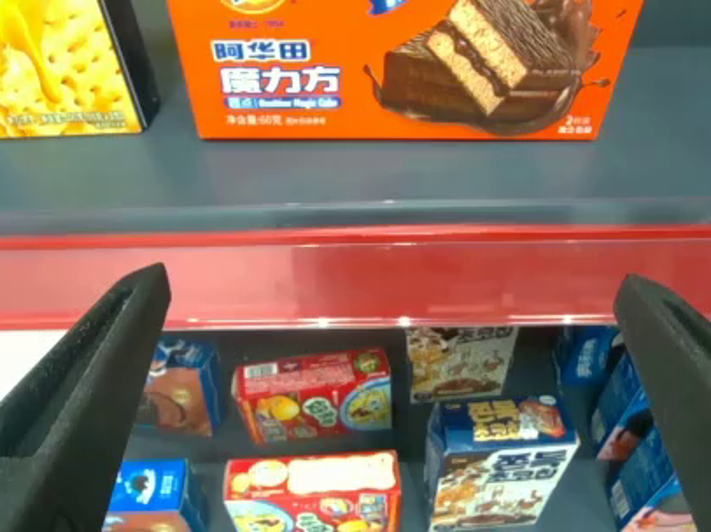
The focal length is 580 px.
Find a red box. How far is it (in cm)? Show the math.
Position in the image: (317, 496)
Edges: (224, 502), (399, 491)
Apparent span = sqrt((399 - 224)**2 + (502 - 491)**2) = 175 px
True span ~ 14.2 cm
Depth = focal length * true span / apparent span = 580 * 14.2 / 175 = 47.1 cm
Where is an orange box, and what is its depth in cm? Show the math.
Position in the image: (305, 69)
Edges: (184, 70), (619, 70)
Apparent span = 619 - 184 = 435 px
True span ~ 17.3 cm
Depth = focal length * true span / apparent span = 580 * 17.3 / 435 = 23.1 cm
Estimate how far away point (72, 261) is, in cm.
21.8
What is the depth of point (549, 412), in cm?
42.8
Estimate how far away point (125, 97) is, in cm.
25.1
